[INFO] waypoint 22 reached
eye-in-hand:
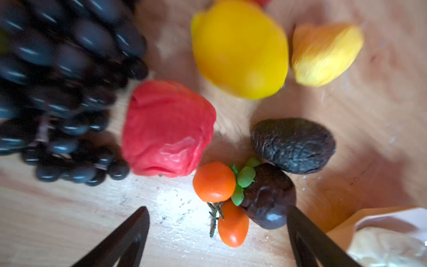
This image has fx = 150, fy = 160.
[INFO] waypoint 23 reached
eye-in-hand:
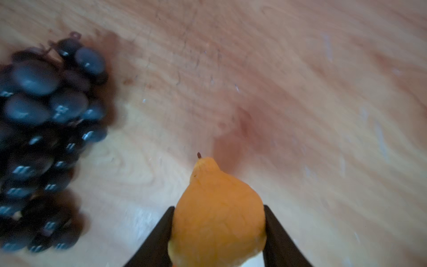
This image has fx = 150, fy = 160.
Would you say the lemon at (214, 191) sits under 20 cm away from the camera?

yes

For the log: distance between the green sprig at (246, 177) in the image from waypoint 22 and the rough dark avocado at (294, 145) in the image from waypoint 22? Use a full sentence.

Measured in 3D, the distance from the green sprig at (246, 177) in the image from waypoint 22 to the rough dark avocado at (294, 145) in the image from waypoint 22 is 5.2 cm.

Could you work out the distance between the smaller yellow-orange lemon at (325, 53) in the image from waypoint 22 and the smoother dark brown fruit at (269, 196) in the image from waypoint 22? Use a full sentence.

Going straight from the smaller yellow-orange lemon at (325, 53) in the image from waypoint 22 to the smoother dark brown fruit at (269, 196) in the image from waypoint 22 covers 12.7 cm.

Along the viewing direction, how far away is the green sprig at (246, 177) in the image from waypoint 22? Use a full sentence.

From the look of it, the green sprig at (246, 177) in the image from waypoint 22 is 14.9 cm from the camera.

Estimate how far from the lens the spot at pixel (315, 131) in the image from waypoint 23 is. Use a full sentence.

From the look of it, the spot at pixel (315, 131) in the image from waypoint 23 is 13.3 cm from the camera.

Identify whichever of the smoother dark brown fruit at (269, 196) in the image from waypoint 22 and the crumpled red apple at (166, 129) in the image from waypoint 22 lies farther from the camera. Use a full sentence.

Between the smoother dark brown fruit at (269, 196) in the image from waypoint 22 and the crumpled red apple at (166, 129) in the image from waypoint 22, the one lying at greater depth is the smoother dark brown fruit.

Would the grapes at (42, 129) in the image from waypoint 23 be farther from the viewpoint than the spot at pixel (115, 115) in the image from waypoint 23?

no

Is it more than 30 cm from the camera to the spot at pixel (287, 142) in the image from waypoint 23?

no

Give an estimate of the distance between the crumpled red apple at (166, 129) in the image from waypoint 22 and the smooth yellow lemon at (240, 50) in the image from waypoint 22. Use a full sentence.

The real-world distance between the crumpled red apple at (166, 129) in the image from waypoint 22 and the smooth yellow lemon at (240, 50) in the image from waypoint 22 is approximately 7.0 cm.

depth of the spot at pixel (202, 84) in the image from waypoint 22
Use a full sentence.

From the look of it, the spot at pixel (202, 84) in the image from waypoint 22 is 15.7 cm from the camera.

